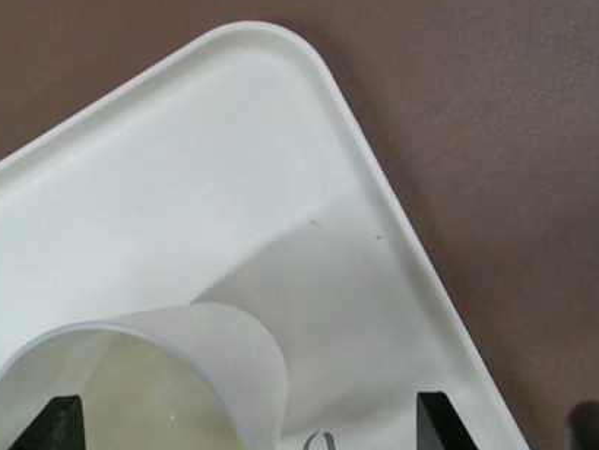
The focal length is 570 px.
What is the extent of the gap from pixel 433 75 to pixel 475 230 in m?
0.057

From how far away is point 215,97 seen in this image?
21.0 centimetres

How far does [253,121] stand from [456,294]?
9.6 centimetres

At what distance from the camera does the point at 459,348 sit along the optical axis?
0.200 meters

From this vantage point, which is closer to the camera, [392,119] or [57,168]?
[392,119]

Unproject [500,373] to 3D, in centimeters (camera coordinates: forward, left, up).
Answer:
(20.2, -7.1, -5.2)

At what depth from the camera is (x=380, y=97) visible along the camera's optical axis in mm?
205

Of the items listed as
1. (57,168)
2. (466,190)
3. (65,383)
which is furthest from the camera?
(57,168)

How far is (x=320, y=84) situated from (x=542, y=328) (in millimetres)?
115

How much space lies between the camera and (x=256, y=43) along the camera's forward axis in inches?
7.96

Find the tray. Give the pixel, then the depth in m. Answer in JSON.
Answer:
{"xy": [253, 136], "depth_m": 0.209}

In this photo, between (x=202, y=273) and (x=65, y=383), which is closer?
(x=65, y=383)

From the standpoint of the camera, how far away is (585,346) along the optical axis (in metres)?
0.196

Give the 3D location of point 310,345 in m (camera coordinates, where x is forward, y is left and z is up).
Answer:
(0.212, -0.004, -0.044)

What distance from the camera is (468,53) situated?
0.651ft

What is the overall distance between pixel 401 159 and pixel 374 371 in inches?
3.04

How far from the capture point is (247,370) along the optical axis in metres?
0.171

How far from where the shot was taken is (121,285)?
0.738 ft
